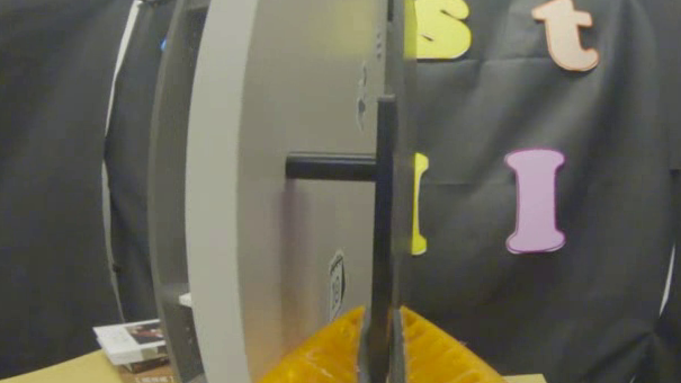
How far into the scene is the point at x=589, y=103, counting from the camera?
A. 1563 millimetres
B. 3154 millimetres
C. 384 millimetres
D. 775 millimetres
D.
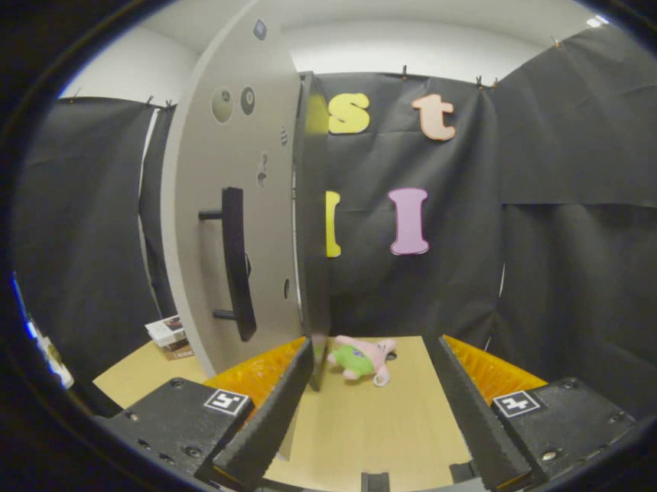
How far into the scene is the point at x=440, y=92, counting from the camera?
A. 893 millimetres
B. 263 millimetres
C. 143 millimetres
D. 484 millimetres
A.
